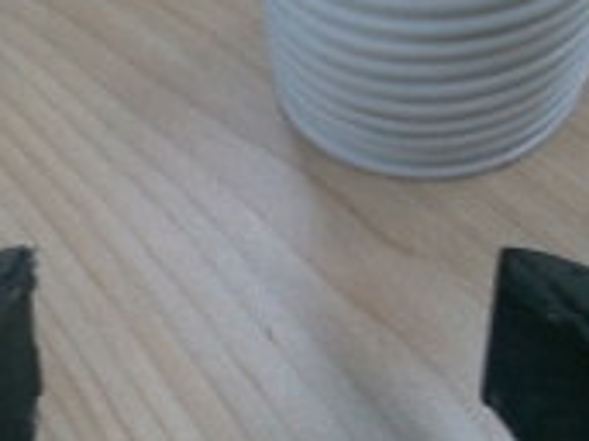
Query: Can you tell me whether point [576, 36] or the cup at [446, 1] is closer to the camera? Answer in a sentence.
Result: Between point [576, 36] and the cup at [446, 1], the one more in the foreground is the cup at [446, 1].
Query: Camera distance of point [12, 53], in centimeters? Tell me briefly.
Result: The range from the camera to point [12, 53] is 20.6 cm.
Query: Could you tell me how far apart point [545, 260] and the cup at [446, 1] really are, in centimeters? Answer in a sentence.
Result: As the crow flies, point [545, 260] to the cup at [446, 1] is 5.2 cm.
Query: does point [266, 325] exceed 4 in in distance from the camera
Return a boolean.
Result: true
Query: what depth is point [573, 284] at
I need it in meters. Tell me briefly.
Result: The z-distance from the camera to point [573, 284] is 0.090 m.
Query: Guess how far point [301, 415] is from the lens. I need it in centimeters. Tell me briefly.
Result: The depth of point [301, 415] is 14.5 cm.
